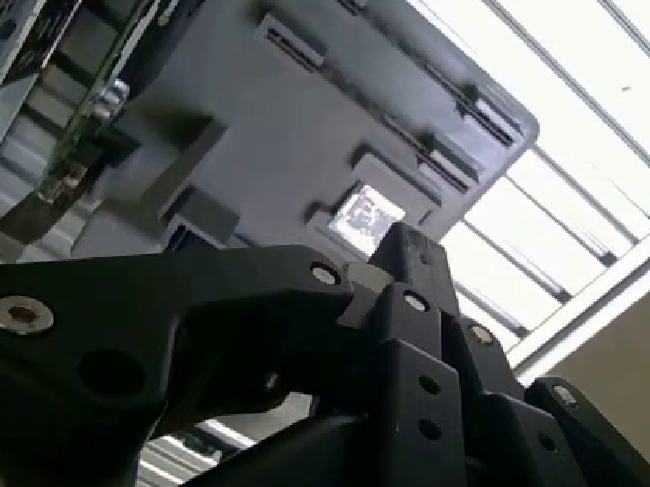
From the camera's viewpoint, the closer of point x=534, y=245 and point x=146, y=328 is point x=146, y=328.
The z-distance from the camera to point x=137, y=258 is 9.3 cm.
The range from the camera to point x=38, y=315 is 7.6 cm.
The camera is separated from point x=104, y=346 by 7.5 cm.
In camera coordinates, point x=565, y=270 has a depth of 39.3 cm.
The estimated depth of point x=363, y=70 from the camera is 33.8 cm.
The straight-line distance between point x=104, y=346 and point x=363, y=70 is 28.8 cm.
